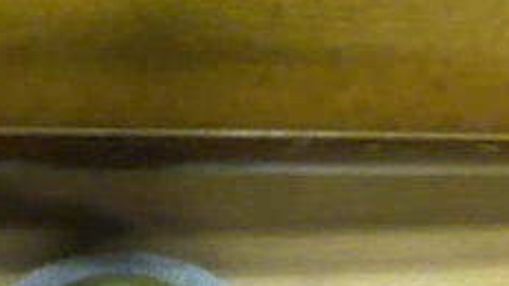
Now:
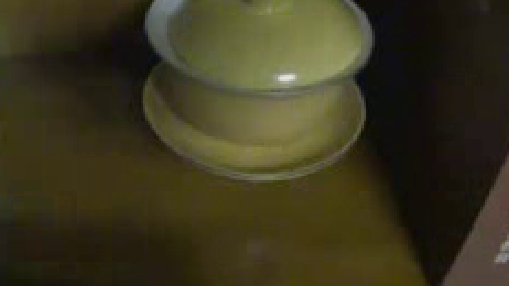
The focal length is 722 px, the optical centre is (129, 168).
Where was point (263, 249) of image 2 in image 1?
out of view
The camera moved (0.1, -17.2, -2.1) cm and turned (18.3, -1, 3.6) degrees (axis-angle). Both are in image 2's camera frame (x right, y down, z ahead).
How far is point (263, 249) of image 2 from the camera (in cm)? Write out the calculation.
Same point in image 1: out of view, so can't triangulate
Depth by eye ≈ 25.2 cm
